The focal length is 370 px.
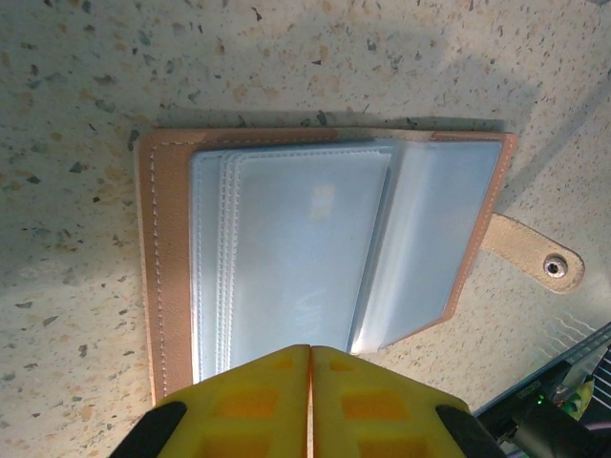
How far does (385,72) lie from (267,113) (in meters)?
0.044

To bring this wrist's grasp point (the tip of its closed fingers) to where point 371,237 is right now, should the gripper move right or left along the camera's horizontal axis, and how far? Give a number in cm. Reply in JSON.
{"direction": "right", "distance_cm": 2.3}

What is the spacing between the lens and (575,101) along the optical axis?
195mm

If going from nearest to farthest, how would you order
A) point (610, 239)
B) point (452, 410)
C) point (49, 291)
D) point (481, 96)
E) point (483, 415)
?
point (452, 410)
point (49, 291)
point (481, 96)
point (610, 239)
point (483, 415)

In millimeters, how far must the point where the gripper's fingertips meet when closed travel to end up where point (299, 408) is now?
32

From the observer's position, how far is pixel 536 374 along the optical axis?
418mm

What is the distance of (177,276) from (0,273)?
40mm

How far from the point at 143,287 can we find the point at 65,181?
0.111ft

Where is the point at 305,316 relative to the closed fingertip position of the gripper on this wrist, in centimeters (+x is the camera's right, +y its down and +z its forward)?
(-0.1, -0.3, 4.0)

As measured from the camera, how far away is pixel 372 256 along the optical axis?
14.0cm

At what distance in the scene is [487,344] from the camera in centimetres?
28.5

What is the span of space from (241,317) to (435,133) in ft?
0.318

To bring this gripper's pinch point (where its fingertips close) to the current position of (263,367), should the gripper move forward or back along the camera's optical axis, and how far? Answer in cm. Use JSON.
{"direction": "back", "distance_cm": 1.7}

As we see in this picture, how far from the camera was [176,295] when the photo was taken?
0.350 feet

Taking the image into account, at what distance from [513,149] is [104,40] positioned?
165 millimetres

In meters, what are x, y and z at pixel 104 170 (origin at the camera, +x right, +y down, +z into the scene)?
(-0.048, -0.014, 0.088)

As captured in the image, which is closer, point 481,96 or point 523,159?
point 481,96

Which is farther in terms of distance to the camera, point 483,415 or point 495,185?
point 483,415

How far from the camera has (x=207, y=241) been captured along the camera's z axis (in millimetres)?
102

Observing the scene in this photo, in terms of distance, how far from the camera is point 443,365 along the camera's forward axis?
0.255m

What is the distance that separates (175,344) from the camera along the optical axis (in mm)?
114

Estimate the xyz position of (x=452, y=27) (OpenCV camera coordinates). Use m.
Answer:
(0.051, -0.069, 0.127)

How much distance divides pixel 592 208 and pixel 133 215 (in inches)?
12.68

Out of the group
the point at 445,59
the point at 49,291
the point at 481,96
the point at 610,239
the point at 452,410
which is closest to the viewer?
the point at 452,410

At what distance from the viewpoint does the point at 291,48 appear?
99mm

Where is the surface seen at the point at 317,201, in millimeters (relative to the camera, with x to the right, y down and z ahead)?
(4, -8, 112)

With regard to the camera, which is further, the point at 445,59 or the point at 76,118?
the point at 445,59
